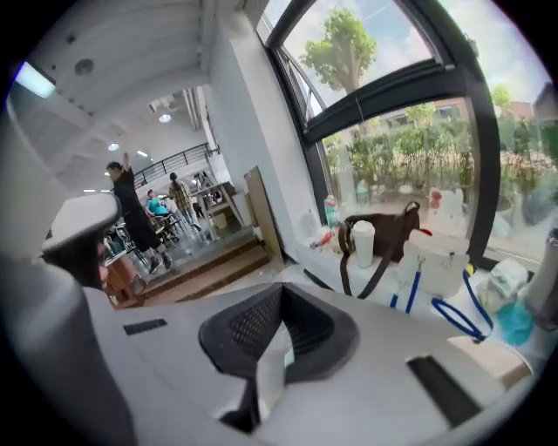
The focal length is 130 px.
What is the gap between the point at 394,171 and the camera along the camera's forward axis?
1.845ft

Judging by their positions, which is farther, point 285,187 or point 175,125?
point 175,125

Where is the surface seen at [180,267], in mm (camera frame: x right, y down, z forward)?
(-1383, 652, 1439)

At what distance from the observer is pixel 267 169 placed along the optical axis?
0.876 metres

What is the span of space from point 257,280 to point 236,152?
146.8 cm

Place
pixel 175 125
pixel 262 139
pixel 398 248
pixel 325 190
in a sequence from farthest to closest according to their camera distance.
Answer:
1. pixel 175 125
2. pixel 325 190
3. pixel 262 139
4. pixel 398 248

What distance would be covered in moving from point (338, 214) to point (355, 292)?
379mm

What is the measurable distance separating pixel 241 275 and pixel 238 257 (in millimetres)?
288

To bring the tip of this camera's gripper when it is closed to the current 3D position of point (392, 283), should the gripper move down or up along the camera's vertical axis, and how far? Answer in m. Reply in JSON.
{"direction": "down", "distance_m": 0.185}

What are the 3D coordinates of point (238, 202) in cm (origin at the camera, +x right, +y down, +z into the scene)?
(-67.2, -25.0, 187.1)

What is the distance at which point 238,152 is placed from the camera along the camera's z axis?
1.352m

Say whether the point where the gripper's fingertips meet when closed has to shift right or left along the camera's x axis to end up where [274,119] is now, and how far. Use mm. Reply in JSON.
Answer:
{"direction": "left", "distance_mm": 54}

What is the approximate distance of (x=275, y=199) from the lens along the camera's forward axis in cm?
99.2

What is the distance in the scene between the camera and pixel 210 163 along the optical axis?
15.244 ft

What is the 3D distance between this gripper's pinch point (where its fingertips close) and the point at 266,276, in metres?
1.251

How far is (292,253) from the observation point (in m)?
1.179

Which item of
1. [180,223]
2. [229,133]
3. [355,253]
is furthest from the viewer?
[180,223]

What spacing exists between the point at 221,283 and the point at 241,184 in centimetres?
139.0

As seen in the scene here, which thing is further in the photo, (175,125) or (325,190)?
(175,125)

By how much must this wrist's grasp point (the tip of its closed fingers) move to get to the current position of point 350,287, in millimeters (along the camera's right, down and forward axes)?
(314, 263, 429)

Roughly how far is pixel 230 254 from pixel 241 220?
58.7cm

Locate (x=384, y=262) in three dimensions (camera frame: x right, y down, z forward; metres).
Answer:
(0.398, 0.171, 0.430)

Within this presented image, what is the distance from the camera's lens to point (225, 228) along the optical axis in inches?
89.80

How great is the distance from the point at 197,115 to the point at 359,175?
296.39 inches

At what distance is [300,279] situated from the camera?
670mm

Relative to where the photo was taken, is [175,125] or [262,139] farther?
[175,125]

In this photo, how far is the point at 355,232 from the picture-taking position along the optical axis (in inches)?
18.98
